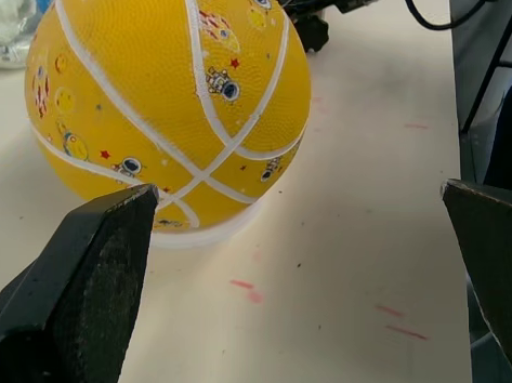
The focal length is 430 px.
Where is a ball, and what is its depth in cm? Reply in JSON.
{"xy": [168, 73], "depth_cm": 17.9}
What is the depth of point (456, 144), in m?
0.366
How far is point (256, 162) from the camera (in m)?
0.213
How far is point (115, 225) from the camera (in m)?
0.074
